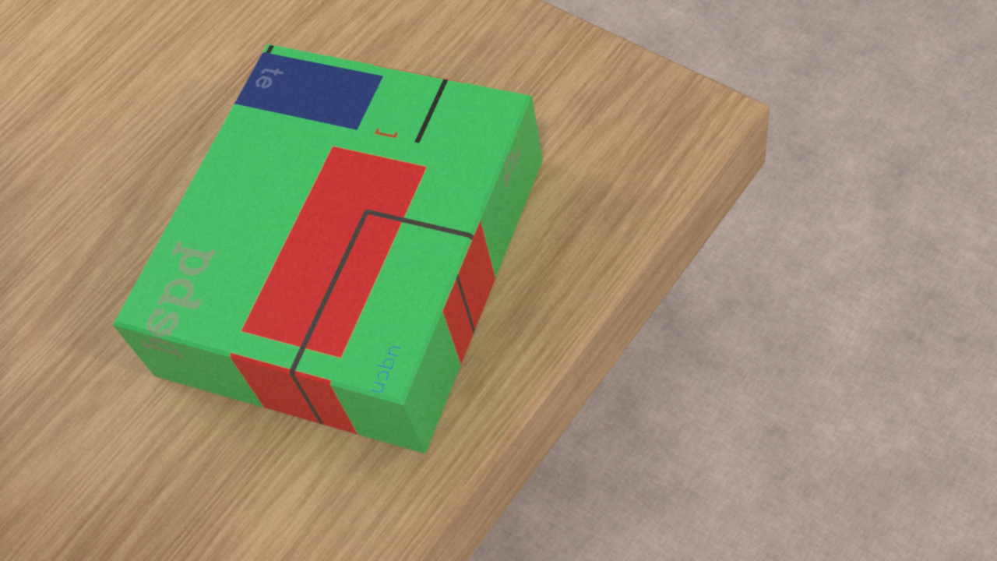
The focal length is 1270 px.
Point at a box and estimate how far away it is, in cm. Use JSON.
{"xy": [338, 244], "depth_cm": 29.2}
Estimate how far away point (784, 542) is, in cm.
120.7
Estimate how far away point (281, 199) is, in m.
0.30
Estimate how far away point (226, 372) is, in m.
0.29
